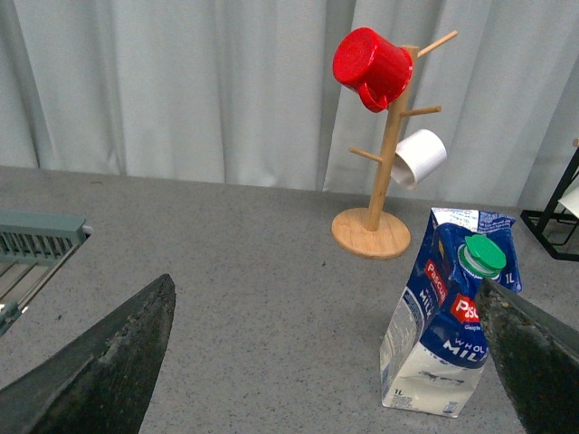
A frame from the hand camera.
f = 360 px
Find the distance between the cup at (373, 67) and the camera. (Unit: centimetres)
About 39.7 cm from the camera.
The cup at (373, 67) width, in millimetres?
It measures about 66 mm.
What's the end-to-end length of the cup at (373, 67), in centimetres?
Around 9.3 cm, longest side.
